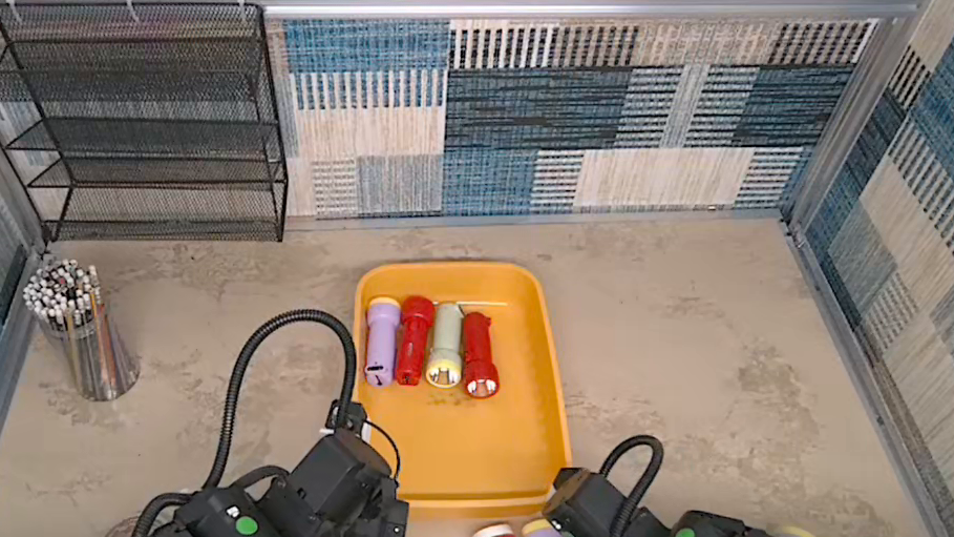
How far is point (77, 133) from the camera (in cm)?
112.9
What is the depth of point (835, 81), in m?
1.084
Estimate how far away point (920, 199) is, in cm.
98.6
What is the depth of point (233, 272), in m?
1.172
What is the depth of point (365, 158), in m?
1.174
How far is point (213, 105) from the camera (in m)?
1.106
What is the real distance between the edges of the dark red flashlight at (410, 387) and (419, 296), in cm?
13.0
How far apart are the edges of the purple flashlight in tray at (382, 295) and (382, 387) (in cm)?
13.1
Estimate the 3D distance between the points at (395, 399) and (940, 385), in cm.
66.2
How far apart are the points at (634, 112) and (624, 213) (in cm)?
18.6
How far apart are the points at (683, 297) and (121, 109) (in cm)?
83.3
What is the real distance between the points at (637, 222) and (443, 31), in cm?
43.6
